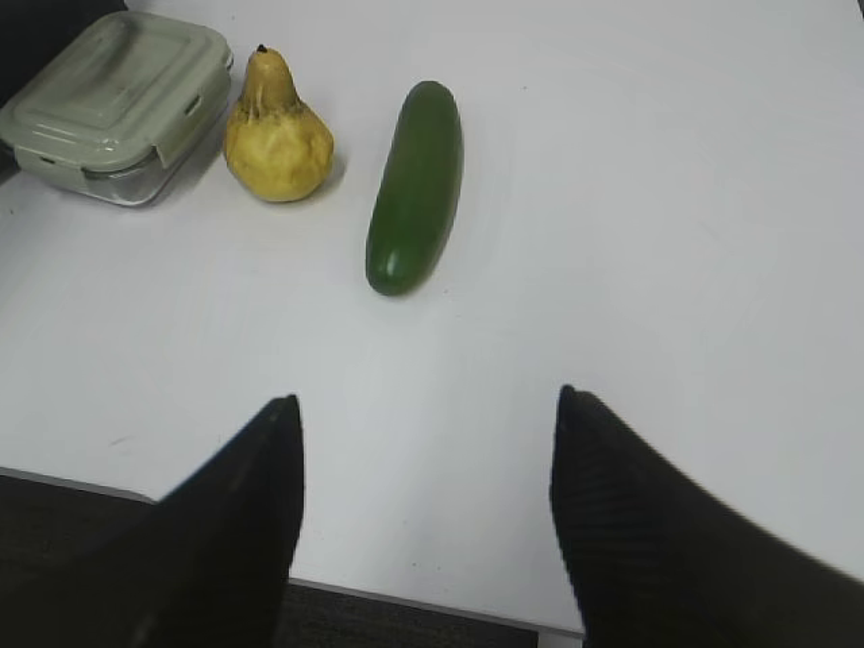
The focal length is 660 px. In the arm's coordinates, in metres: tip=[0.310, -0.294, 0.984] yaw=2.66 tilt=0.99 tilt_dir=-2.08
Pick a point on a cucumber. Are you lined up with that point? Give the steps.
Cucumber: pixel (419, 195)
Spot straight below the gripper: (402, 606)
Offset right in the image ≈ 0.007 m
Offset up in the image ≈ 0.217 m
Image right, in the arm's axes = (cos(yaw), sin(yaw)) = (cos(2.66), sin(2.66)) = (-0.886, 0.463)
Image up, in the arm's axes = (-sin(yaw), cos(yaw)) = (-0.463, -0.886)
Move = offset right · image right + offset up · image up = 0.007 · (-0.886, 0.463) + 0.217 · (-0.463, -0.886) = (-0.107, -0.189) m
Target = tip + move = (0.310, -0.294) + (-0.107, -0.189) = (0.203, -0.483) m
Distance to move = √((-0.107)² + (-0.189)²) = 0.217 m
Lined up (within 0.02 m)? 0.217 ≥ 0.02, so no
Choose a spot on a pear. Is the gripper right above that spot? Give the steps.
Pear: pixel (277, 141)
Spot straight below the gripper: (402, 606)
Offset right in the image ≈ -0.076 m
Offset up in the image ≈ 0.245 m
Image right, in the arm's axes = (cos(yaw), sin(yaw)) = (cos(2.66), sin(2.66)) = (-0.886, 0.463)
Image up, in the arm's axes = (-sin(yaw), cos(yaw)) = (-0.463, -0.886)
Move = offset right · image right + offset up · image up = -0.076 · (-0.886, 0.463) + 0.245 · (-0.463, -0.886) = (-0.046, -0.252) m
Target = tip + move = (0.310, -0.294) + (-0.046, -0.252) = (0.264, -0.546) m
Distance to move = √((-0.046)² + (-0.252)²) = 0.256 m
Lined up (within 0.02 m)? 0.256 ≥ 0.02, so no
